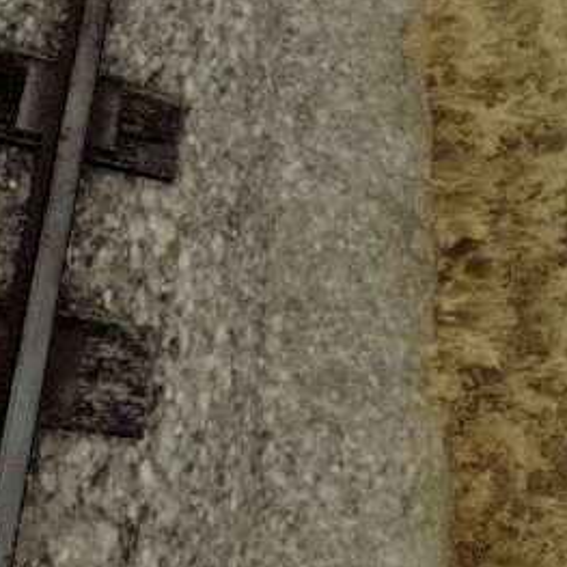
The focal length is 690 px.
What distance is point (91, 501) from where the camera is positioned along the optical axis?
2.58 metres

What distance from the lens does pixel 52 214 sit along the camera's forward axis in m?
2.38

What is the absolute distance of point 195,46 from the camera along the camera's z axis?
303cm

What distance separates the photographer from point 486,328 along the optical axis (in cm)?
407

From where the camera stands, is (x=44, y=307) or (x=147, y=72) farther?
(x=147, y=72)

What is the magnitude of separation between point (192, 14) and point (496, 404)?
2849 mm

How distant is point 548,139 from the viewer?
518 cm

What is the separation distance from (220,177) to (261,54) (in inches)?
29.9

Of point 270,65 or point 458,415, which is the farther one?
point 458,415

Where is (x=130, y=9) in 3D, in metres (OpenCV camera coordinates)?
(-0.69, -1.23, 2.89)

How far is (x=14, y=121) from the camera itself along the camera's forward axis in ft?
8.24

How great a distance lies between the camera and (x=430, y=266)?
12.9 ft

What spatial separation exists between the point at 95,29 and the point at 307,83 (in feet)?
4.30

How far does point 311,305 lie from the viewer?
3337mm

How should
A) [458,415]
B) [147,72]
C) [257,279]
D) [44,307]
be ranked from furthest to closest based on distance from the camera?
[458,415]
[257,279]
[147,72]
[44,307]

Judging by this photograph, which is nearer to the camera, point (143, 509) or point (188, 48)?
point (143, 509)

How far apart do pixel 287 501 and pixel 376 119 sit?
6.35 ft

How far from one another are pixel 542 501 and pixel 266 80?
9.08ft

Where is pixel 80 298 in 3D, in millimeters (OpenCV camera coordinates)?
(-773, 38, 2632)

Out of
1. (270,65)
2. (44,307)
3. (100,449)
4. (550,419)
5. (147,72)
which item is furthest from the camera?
(550,419)

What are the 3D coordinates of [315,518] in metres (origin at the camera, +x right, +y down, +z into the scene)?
(0.11, 0.93, 3.20)

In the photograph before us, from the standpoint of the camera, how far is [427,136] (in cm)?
426

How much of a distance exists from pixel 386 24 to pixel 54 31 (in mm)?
2060
